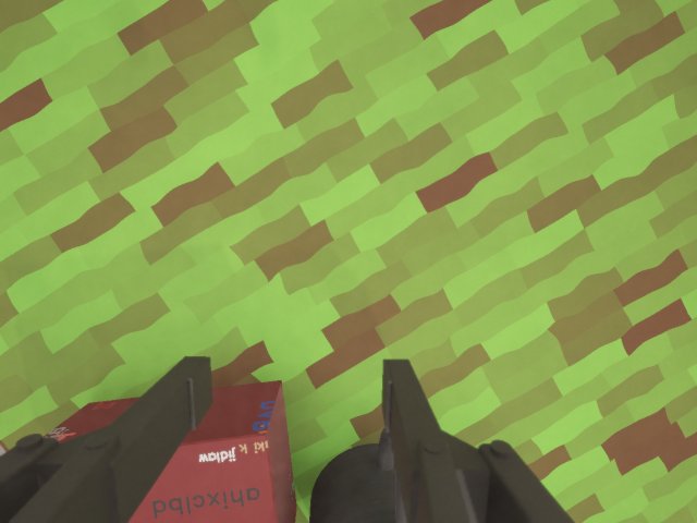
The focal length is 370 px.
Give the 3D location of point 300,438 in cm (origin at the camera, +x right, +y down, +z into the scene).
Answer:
(-3.2, 11.7, 24.7)

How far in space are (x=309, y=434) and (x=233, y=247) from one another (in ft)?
0.433

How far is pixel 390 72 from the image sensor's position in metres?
0.229

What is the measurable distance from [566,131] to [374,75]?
5.04 inches

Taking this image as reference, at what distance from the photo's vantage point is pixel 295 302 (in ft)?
0.783

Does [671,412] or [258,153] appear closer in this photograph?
[258,153]

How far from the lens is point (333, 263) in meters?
0.238

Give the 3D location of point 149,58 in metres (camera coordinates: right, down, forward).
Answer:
(-0.117, -0.120, 0.220)

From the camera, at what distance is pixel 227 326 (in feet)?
0.779

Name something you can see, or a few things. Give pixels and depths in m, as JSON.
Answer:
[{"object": "box", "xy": [216, 460], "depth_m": 0.179}]

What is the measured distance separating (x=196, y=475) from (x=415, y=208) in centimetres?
18.8

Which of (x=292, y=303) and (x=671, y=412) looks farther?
(x=671, y=412)

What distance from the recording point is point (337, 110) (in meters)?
0.229

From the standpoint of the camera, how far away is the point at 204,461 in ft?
0.587

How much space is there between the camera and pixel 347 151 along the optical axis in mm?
232

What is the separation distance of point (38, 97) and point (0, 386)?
0.178 m

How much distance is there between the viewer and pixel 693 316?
256 millimetres
